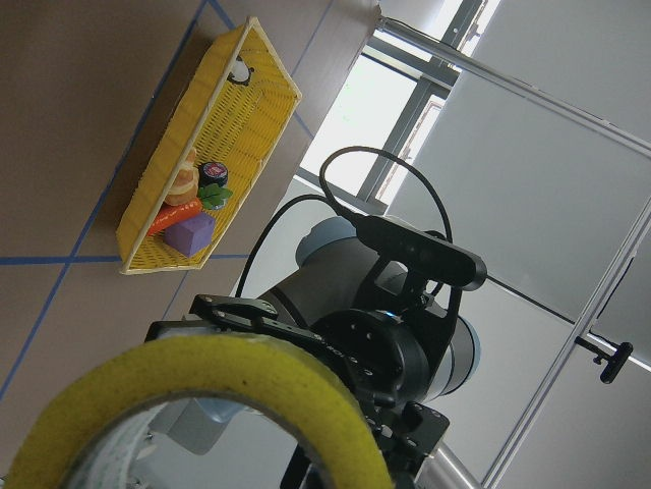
Q: Distance of point 399,385 from camera < 50 cm? Answer yes or no.
A: Yes.
Q: Depth of point 148,85 from the viewer?
A: 59.8 cm.
Q: depth of point 240,163 relative to point 229,32, how much more
A: 26.0 cm.
Q: Which one is closer up, point 241,309 or point 98,28?
A: Point 241,309.
